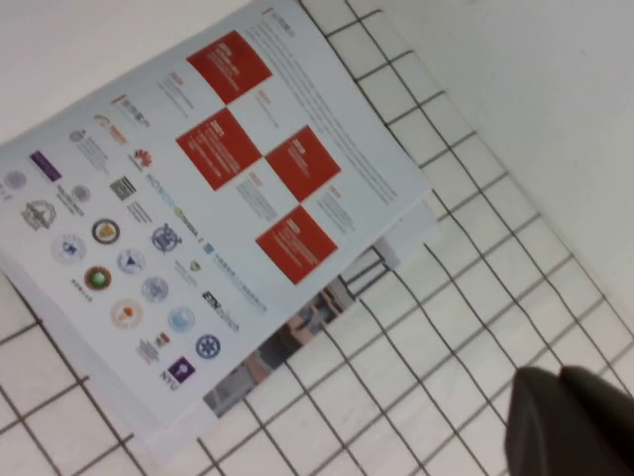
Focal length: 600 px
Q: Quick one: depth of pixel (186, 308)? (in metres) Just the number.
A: 0.412
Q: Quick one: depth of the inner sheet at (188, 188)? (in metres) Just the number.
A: 0.429
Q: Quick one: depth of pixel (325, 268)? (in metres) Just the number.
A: 0.456
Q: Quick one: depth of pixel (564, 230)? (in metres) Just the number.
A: 0.539
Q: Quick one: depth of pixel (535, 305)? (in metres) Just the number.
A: 0.520
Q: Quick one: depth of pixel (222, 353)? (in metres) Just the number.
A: 0.413
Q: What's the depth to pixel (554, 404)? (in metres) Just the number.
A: 0.099
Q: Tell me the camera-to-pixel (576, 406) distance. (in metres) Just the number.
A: 0.098
